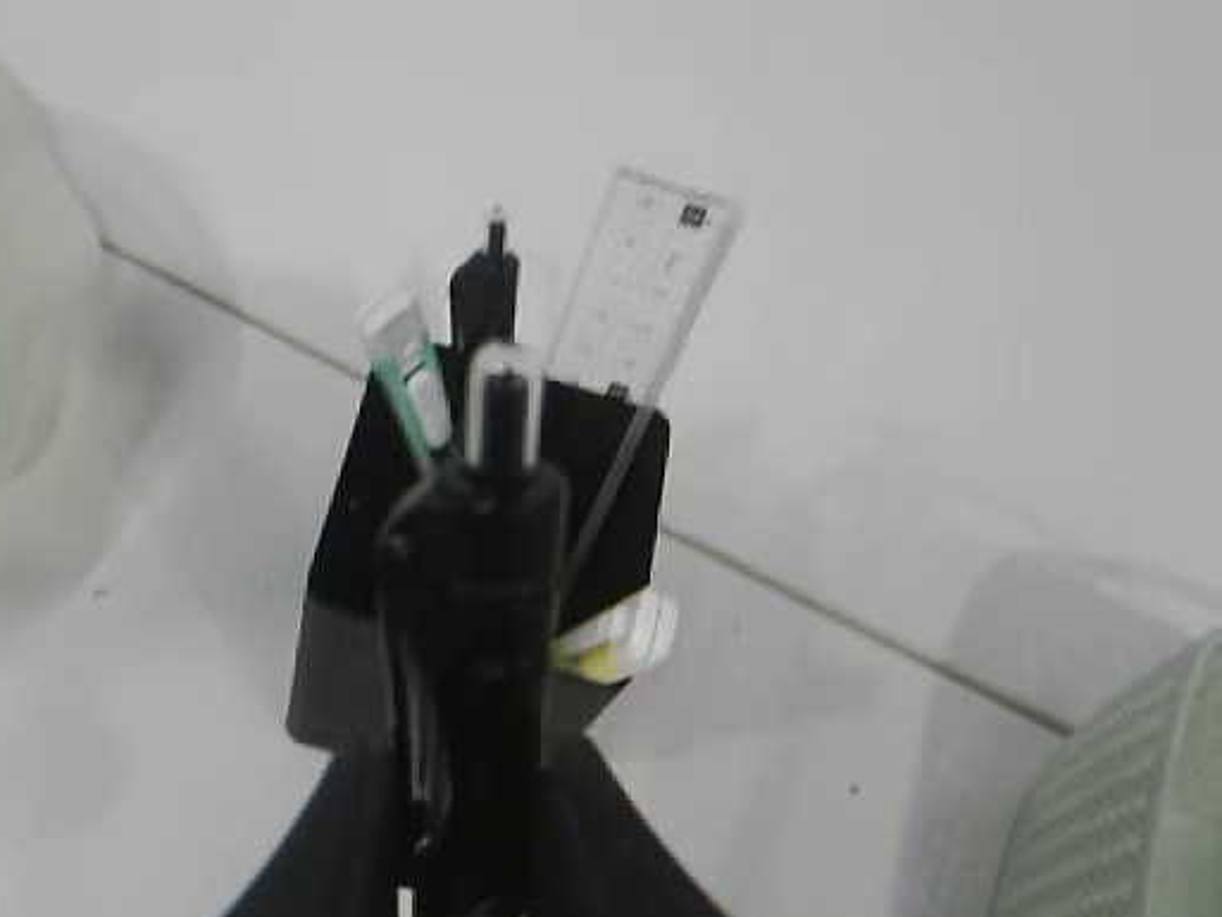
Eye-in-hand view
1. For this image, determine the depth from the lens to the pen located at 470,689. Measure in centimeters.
10.3 cm.
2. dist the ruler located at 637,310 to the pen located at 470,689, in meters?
0.183 m.
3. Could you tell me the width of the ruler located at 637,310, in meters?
0.029 m.
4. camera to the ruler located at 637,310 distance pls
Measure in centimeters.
27.0 cm.
